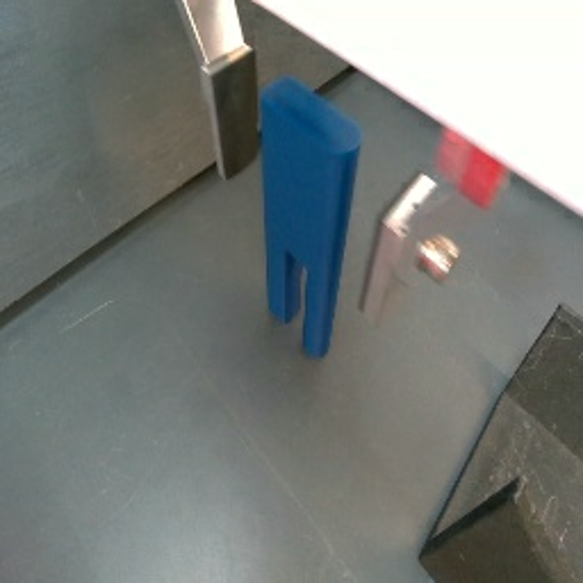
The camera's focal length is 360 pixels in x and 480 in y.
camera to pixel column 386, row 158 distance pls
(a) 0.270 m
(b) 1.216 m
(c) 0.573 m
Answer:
a
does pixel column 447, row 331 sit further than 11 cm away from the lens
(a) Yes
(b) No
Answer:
a
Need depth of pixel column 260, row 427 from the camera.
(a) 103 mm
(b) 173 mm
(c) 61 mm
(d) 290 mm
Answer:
b
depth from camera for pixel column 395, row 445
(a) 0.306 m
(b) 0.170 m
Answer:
b
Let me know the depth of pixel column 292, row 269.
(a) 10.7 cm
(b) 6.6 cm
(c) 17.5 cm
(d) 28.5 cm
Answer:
c
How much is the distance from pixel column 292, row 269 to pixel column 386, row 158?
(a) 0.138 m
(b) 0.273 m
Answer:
a
